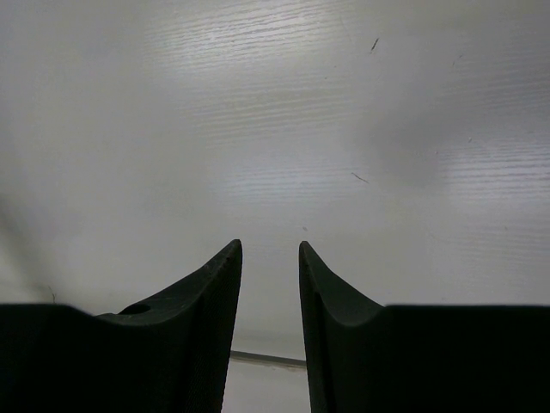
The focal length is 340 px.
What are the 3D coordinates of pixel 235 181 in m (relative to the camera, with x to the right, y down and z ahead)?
(-0.043, -0.020, 0.303)

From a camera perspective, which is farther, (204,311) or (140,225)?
(140,225)

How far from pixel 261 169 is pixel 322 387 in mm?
227

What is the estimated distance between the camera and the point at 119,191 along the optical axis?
1.146ft

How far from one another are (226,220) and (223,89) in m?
0.126

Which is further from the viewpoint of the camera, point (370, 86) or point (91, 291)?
point (91, 291)

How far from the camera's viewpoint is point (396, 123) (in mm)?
239

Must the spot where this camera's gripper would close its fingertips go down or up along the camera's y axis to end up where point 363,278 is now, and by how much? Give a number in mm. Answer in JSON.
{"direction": "down", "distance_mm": 51}

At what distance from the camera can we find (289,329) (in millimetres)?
389

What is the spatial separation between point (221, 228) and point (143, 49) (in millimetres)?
170

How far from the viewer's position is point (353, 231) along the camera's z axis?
296mm

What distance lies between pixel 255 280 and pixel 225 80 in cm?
20.5

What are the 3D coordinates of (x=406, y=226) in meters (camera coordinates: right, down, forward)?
(0.102, 0.019, 0.279)

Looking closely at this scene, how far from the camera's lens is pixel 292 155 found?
27.4 centimetres

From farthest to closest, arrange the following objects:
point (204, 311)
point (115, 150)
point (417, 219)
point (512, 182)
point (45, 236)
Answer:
1. point (45, 236)
2. point (115, 150)
3. point (417, 219)
4. point (512, 182)
5. point (204, 311)

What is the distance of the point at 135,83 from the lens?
27.9 centimetres

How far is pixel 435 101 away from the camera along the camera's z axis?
22.5 cm

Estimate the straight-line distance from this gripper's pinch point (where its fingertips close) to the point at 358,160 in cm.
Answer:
14.0

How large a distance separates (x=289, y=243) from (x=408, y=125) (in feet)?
0.496

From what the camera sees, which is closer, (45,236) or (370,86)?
(370,86)

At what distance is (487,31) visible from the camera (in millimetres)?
197

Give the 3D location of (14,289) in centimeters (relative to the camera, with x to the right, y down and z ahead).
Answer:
(-42.1, 13.4, 52.3)

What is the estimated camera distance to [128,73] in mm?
276

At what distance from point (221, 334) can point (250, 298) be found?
27.6 cm

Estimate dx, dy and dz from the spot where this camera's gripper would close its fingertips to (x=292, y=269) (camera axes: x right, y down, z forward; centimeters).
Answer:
(1.6, 4.7, 19.0)

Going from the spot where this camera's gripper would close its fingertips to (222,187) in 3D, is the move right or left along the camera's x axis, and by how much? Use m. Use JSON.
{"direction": "left", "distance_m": 0.050}

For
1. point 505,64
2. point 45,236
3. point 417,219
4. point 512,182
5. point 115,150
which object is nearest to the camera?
point 505,64
